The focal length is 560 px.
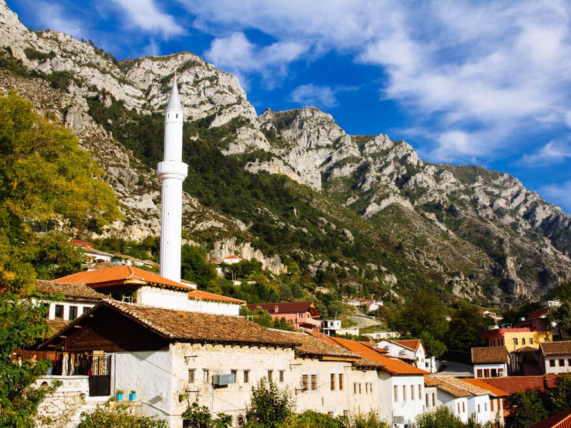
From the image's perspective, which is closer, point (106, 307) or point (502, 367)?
point (106, 307)

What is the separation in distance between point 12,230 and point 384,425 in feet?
68.0

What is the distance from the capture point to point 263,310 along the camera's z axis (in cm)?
6597

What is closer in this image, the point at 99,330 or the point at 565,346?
the point at 99,330

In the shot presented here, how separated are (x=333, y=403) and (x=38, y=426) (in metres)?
16.9

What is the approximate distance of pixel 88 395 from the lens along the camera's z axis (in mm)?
17811

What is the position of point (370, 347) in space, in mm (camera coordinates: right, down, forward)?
(6987, 10923, 45637)

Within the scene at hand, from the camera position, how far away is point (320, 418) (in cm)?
2536

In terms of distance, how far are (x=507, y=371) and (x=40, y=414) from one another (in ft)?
203

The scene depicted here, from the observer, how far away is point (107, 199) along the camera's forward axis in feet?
95.2

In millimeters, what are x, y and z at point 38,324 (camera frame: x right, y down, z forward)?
(-6730, 3016, 15348)

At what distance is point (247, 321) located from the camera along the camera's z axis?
26.6m

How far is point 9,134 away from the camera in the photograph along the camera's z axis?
79.0 ft

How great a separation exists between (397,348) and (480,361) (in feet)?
42.9

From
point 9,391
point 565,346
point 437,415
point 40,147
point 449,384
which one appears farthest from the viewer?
point 565,346

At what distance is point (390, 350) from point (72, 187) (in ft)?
147

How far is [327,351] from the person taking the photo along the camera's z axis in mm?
29849

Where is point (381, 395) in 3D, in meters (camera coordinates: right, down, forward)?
(6.11, 11.53, 35.40)

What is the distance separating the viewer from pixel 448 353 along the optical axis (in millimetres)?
78352

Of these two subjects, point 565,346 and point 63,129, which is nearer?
point 63,129

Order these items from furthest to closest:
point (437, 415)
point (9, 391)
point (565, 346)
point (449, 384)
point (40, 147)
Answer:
point (565, 346), point (449, 384), point (437, 415), point (40, 147), point (9, 391)

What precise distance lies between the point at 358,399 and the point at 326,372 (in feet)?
13.9

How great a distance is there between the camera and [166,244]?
1490 inches
